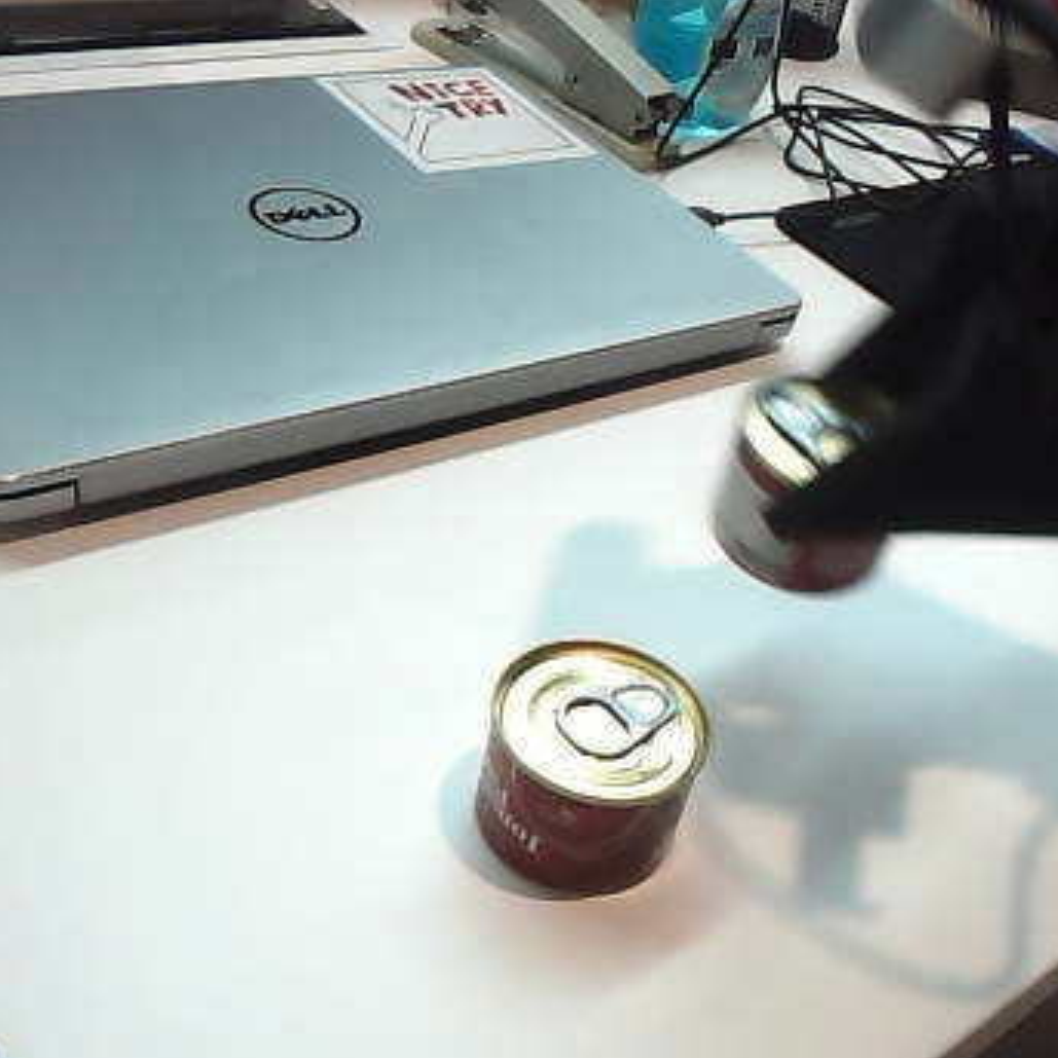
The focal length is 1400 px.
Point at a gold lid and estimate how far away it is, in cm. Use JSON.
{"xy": [603, 723], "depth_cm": 34.0}
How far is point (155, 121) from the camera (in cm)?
54.7
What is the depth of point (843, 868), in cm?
37.3
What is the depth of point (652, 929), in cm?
34.4
